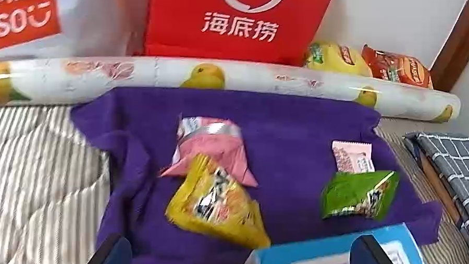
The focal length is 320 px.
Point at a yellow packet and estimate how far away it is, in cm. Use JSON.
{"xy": [210, 203], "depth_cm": 24.6}
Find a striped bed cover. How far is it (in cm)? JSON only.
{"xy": [1, 196], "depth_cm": 23.4}
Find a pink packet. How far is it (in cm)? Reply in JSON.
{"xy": [216, 137], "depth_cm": 28.6}
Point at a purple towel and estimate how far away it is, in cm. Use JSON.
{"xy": [288, 132], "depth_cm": 39.9}
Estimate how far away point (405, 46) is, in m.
0.641
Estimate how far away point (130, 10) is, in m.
0.407
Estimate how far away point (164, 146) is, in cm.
32.6
